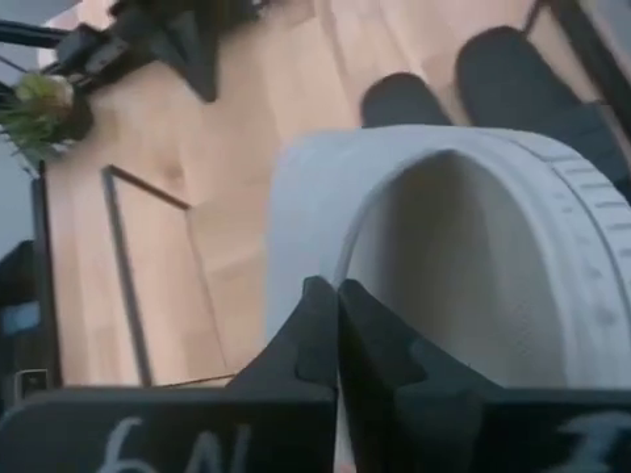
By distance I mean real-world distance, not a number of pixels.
* **Distance (the spot at pixel <126, 192>, the spot at pixel <51, 365>):** 255 mm
* **distant one of the spot at pixel <567, 273>, the spot at pixel <51, 365>:** the spot at pixel <51, 365>
* **Euclidean distance the spot at pixel <128, 224> to the spot at pixel <239, 49>:** 295 mm
* **farther from viewpoint the spot at pixel <368, 351> vs the spot at pixel <519, 283>:** the spot at pixel <519, 283>
* **the spot at pixel <126, 192> range from camera:** 601 mm
* **measured depth of the spot at pixel <128, 224>:** 587 mm
